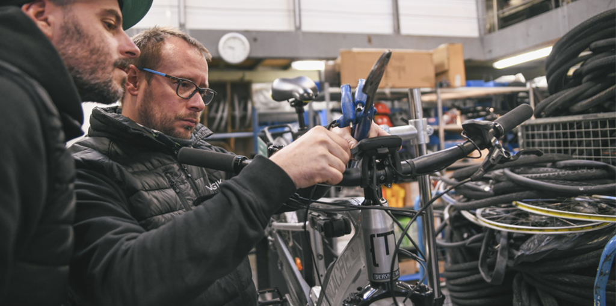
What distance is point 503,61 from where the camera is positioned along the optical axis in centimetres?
547

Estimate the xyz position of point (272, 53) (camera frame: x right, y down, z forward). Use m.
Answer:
(-0.46, -1.31, 4.53)

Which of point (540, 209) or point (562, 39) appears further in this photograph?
point (562, 39)

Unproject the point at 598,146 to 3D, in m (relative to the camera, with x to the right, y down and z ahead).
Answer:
(1.13, -0.02, 1.34)

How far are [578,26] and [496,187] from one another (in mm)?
715

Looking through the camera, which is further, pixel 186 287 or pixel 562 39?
pixel 562 39

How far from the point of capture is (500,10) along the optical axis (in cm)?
559

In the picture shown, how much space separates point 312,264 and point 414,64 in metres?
2.76

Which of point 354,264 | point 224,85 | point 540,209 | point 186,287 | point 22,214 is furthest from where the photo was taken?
point 224,85

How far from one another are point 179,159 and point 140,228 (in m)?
0.15

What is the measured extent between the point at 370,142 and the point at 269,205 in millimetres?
223

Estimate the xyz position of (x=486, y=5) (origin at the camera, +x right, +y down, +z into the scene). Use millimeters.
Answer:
(3165, -2606, 6113)

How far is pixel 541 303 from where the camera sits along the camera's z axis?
1231 millimetres

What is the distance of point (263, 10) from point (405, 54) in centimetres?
208

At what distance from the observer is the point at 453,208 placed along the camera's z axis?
1.84m

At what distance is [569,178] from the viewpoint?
123 centimetres

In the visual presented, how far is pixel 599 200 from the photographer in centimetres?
123

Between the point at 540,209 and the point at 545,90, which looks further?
the point at 545,90

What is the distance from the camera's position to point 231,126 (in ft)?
16.3

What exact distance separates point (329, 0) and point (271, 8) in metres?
0.85

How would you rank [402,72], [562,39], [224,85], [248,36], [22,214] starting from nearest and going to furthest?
1. [22,214]
2. [562,39]
3. [402,72]
4. [248,36]
5. [224,85]

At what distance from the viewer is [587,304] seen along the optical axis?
1092 millimetres

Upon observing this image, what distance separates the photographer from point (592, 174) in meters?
1.21
